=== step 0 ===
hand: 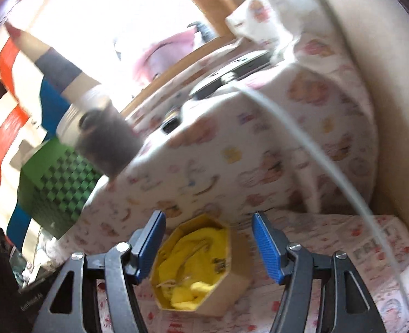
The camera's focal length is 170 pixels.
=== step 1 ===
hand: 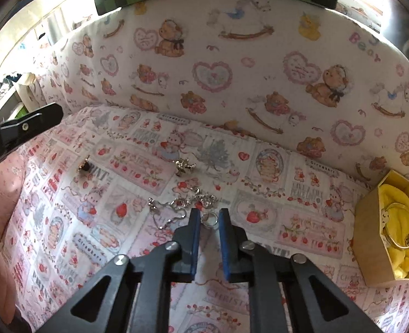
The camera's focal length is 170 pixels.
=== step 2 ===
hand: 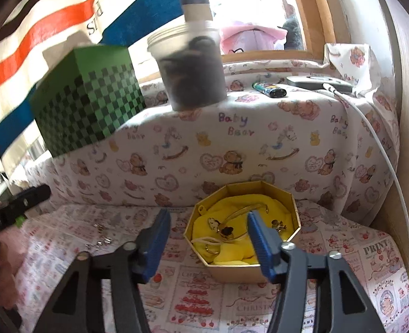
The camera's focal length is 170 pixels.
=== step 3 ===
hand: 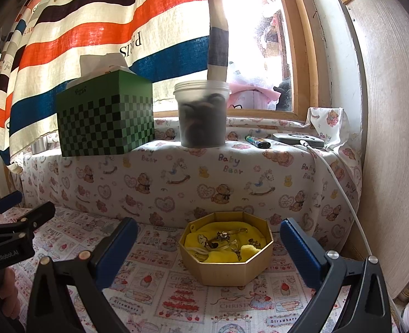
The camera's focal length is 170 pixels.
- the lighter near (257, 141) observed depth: 10 inches
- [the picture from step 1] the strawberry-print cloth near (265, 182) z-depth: 6 inches
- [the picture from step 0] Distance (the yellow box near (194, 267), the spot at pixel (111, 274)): 6 inches
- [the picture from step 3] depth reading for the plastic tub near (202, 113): 10 inches
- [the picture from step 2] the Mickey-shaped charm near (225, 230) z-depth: 7 inches
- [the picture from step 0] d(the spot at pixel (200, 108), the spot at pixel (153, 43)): 9 inches
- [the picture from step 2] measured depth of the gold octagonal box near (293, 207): 6 inches
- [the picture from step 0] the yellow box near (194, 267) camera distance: 7 inches
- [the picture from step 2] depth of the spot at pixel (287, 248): 3 inches
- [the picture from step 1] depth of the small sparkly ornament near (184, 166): 6 inches
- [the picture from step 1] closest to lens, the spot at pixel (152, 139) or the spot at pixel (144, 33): The spot at pixel (144, 33)
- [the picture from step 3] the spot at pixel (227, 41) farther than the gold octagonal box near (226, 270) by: 2 inches
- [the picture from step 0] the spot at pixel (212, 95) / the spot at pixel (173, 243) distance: 7 inches
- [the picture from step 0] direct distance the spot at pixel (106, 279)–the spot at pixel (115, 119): 7 inches
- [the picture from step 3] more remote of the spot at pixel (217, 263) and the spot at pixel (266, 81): The spot at pixel (266, 81)
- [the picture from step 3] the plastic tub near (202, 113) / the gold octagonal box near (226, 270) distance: 8 inches
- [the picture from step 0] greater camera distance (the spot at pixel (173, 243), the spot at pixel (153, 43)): The spot at pixel (153, 43)
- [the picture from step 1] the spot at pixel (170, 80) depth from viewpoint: 6 inches
